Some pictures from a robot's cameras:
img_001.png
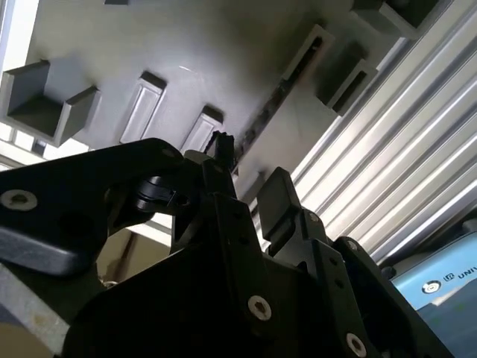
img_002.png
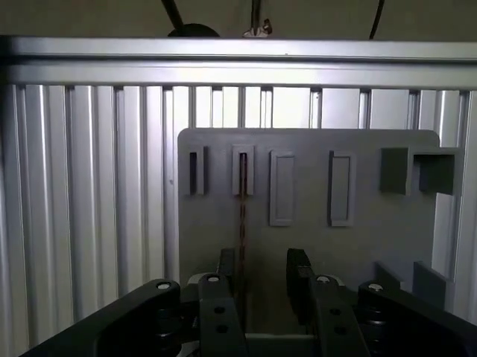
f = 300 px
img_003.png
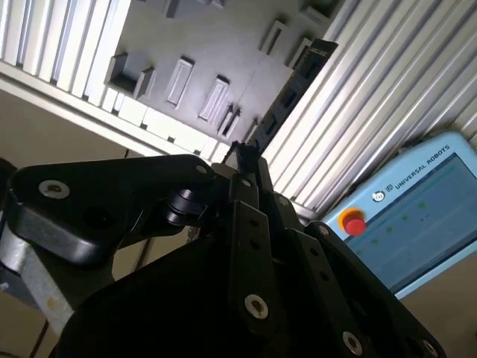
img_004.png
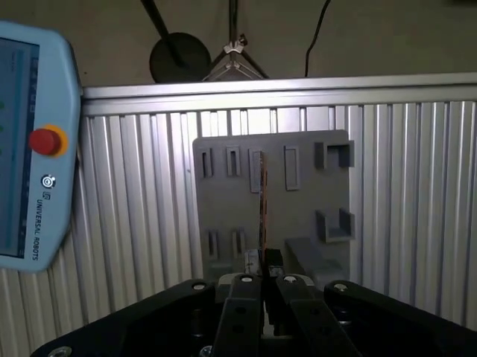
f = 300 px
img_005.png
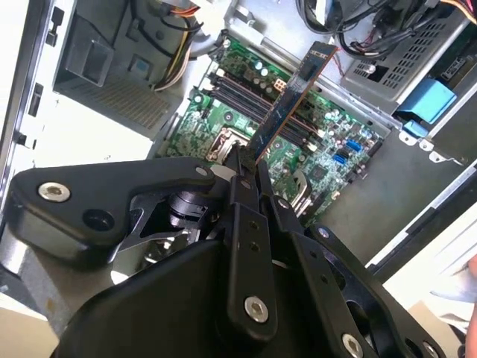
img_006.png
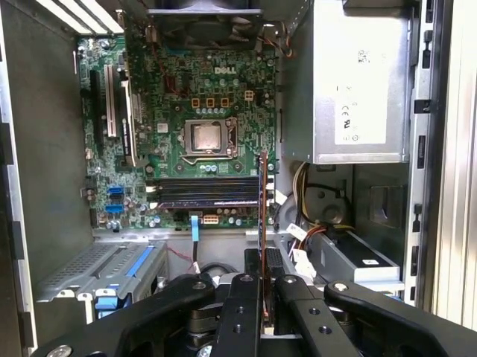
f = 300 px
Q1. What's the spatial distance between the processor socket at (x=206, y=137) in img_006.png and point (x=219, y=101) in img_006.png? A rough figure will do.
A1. Close to 49 mm.

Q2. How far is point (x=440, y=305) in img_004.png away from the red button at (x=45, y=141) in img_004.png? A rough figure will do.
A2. About 574 mm.

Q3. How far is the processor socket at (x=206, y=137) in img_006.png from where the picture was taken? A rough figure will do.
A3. That's 373 mm.

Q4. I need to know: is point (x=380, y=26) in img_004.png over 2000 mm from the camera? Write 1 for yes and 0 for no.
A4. 0

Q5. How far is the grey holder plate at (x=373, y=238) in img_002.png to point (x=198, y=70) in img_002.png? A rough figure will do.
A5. I get 195 mm.

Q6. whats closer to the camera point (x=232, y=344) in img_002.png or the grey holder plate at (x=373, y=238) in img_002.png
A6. That would be point (x=232, y=344) in img_002.png.

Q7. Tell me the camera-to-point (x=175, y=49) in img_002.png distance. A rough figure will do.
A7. That's 232 mm.

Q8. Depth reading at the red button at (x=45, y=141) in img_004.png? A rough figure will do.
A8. Depth: 325 mm.

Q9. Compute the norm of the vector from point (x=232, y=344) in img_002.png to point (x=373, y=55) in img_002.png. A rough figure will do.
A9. Best guess: 237 mm.

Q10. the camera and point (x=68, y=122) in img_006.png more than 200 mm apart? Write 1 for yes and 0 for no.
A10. 1

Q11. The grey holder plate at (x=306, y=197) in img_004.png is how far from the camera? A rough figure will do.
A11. The depth is 399 mm.

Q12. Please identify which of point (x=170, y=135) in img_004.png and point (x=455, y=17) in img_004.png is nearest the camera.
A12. Closer: point (x=170, y=135) in img_004.png

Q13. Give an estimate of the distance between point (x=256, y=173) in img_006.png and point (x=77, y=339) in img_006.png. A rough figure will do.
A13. About 318 mm.

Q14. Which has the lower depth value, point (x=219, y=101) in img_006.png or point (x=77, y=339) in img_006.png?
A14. That's point (x=77, y=339) in img_006.png.

